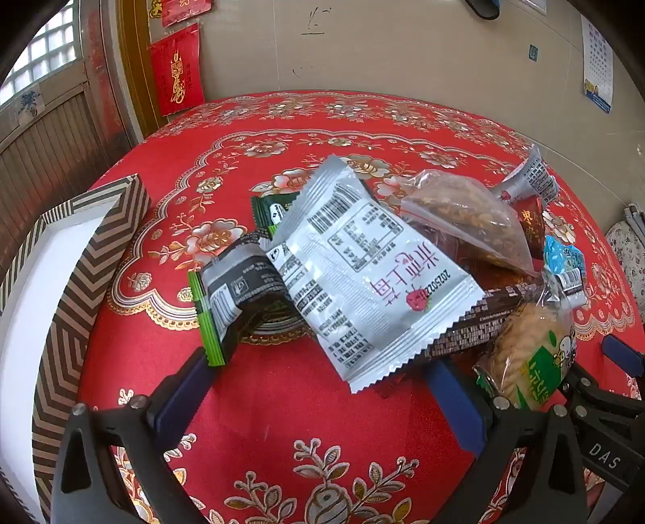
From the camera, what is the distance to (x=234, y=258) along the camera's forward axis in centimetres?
10.7

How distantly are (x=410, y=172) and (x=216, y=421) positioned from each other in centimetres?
25.1

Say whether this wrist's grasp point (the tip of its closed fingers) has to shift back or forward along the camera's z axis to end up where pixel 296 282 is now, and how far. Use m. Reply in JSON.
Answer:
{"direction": "back", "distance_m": 0.033}

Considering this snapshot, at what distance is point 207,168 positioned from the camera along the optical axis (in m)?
0.227

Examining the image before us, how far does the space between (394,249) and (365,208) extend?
2.0 cm

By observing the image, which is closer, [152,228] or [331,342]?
[331,342]

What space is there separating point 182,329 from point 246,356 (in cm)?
4.2

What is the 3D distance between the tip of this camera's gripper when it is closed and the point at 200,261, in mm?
92

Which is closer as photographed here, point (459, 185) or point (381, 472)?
point (381, 472)

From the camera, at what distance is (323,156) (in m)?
0.233

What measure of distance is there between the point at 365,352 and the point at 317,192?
6.7 cm

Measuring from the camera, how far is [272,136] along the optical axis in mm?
270

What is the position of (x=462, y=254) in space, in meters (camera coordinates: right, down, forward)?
(0.071, -0.012, 0.107)

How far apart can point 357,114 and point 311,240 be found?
1.120ft

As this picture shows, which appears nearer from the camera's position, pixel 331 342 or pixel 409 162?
pixel 331 342

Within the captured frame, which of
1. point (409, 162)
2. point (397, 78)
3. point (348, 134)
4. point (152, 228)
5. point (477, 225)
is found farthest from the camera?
point (397, 78)

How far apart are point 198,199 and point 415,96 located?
1.843 feet

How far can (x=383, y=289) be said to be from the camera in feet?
0.269

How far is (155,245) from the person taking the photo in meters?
0.160

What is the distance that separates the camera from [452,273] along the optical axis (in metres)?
0.073

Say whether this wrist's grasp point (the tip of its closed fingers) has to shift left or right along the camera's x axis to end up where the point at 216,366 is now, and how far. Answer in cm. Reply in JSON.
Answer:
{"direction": "left", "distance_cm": 4.9}

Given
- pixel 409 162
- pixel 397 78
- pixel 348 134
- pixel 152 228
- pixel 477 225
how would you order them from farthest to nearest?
pixel 397 78, pixel 348 134, pixel 409 162, pixel 152 228, pixel 477 225

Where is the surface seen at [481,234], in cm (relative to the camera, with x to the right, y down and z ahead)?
(8.2, -2.2, 10.4)

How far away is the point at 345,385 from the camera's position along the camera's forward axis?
4.17 inches

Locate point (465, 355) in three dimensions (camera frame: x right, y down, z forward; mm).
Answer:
(77, 41, 108)

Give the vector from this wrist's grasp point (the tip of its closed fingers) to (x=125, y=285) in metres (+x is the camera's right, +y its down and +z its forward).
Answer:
(-0.139, -0.029, 0.008)

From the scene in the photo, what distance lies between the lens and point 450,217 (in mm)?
105
